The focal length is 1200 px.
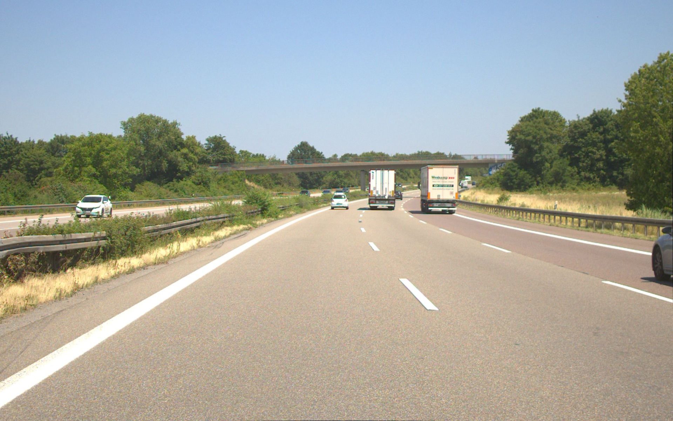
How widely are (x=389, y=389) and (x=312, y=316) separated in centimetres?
576

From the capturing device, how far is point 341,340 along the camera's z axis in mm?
12810

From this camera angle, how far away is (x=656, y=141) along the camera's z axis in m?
58.6

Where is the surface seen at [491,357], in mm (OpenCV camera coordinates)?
(1515, 1448, 11565)

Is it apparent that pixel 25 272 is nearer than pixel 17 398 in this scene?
No

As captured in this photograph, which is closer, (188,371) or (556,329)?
(188,371)

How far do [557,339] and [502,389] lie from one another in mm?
3693

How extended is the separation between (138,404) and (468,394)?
255cm

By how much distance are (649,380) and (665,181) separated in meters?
51.5

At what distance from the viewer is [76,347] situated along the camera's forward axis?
11962 millimetres

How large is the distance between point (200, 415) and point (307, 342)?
4.23 m

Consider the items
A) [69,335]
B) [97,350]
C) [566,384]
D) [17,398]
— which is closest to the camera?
[17,398]

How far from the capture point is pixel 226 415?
844 cm

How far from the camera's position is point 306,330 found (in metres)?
13.6

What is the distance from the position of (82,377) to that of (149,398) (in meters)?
1.25

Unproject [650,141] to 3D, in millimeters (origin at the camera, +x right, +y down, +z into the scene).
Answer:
(15417, -3128, 58653)

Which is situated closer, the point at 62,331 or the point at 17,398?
the point at 17,398

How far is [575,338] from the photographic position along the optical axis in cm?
1329

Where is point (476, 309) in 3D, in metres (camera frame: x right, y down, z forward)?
(1.96, 1.41, 16.51)

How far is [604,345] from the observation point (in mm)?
12817

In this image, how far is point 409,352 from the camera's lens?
1188cm

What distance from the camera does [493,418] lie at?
8.35 metres

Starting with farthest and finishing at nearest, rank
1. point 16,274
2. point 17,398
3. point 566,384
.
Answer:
point 16,274 > point 566,384 > point 17,398
